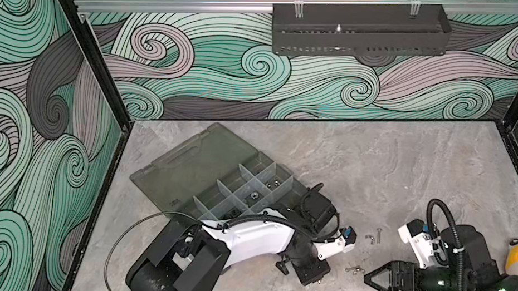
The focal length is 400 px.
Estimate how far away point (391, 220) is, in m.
1.02
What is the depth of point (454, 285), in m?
0.67
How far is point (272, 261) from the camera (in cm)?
94.8
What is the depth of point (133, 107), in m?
1.24
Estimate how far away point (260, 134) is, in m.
1.21
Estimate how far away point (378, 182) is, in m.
1.10
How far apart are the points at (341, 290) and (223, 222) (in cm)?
44.1
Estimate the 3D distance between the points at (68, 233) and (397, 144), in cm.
90.3
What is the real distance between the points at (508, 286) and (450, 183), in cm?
52.0
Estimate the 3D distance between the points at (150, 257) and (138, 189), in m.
0.59
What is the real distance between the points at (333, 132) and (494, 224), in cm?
49.7
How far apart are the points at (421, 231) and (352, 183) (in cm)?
35.4
